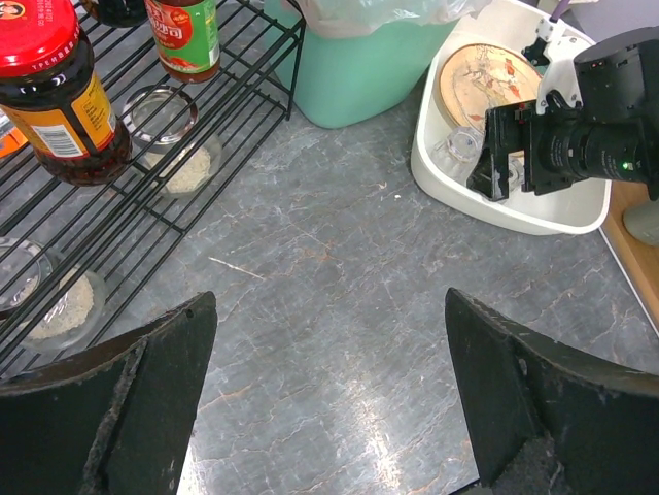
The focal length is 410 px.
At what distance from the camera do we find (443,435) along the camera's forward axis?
461mm

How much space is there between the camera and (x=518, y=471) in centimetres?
9.1

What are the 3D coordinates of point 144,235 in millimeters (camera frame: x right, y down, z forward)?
(-214, -14, 449)

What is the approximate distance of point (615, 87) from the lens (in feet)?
1.013

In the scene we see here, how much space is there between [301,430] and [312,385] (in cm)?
4.8

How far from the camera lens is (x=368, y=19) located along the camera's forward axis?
0.338 metres

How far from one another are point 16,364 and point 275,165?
1.132 feet

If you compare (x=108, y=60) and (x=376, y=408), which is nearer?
(x=376, y=408)

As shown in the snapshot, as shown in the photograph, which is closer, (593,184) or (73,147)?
(73,147)

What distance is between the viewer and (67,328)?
37.0 cm

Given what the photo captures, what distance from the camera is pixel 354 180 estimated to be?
53.8cm

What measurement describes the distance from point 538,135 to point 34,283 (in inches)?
18.68

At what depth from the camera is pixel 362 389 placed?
1.499 feet

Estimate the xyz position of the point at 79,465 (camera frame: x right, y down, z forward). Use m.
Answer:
(-0.045, 0.038, 0.070)

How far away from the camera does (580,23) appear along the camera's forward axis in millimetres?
780

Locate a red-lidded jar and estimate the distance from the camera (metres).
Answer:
(57, 98), 0.227 metres

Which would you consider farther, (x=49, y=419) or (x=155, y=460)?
(x=155, y=460)
